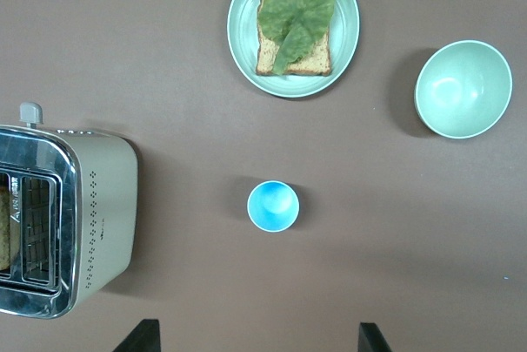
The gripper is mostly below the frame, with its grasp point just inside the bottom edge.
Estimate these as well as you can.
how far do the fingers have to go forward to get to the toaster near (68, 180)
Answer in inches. 9.9 inches
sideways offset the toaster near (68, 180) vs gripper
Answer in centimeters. left 25.0 centimeters
